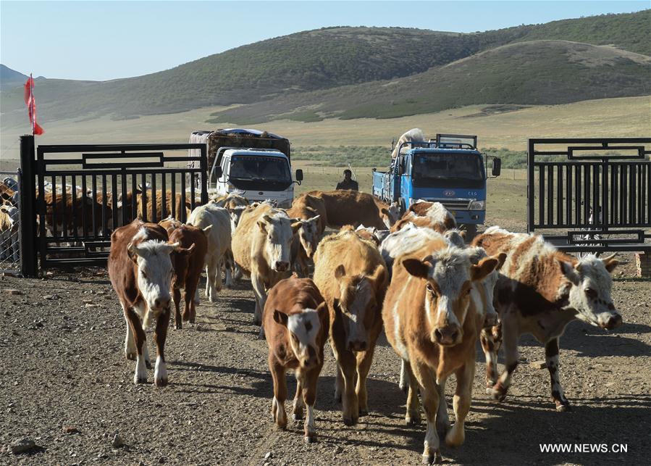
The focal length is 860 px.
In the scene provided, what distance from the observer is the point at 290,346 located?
7527 mm

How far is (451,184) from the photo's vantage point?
22234 mm

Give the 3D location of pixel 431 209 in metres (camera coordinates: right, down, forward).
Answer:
(1.84, -0.40, 14.92)

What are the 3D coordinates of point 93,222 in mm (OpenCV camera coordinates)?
(-4511, -211, 16609)

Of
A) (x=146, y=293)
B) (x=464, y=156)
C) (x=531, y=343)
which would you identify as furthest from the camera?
(x=464, y=156)

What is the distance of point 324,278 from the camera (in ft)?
30.5

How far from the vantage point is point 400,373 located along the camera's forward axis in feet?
32.1

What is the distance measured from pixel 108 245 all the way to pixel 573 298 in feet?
33.9

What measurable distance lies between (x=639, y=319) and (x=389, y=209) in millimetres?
7108

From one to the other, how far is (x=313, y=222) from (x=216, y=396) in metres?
5.40

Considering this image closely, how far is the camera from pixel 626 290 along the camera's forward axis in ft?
50.4

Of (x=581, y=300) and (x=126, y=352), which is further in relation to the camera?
(x=126, y=352)

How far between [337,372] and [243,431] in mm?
1302

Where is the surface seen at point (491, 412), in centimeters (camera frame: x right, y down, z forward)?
(163, 176, 843)

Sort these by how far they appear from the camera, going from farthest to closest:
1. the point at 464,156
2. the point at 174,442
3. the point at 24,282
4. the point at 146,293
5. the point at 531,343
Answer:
the point at 464,156 → the point at 24,282 → the point at 531,343 → the point at 146,293 → the point at 174,442

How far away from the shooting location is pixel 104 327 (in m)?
12.2

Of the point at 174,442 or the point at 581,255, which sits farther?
the point at 581,255

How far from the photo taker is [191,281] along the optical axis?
38.2ft

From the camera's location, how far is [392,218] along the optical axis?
18.5 meters

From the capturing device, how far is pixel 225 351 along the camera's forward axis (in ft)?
35.5

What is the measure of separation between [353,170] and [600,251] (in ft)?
129

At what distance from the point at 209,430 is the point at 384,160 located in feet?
189

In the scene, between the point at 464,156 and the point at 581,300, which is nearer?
the point at 581,300
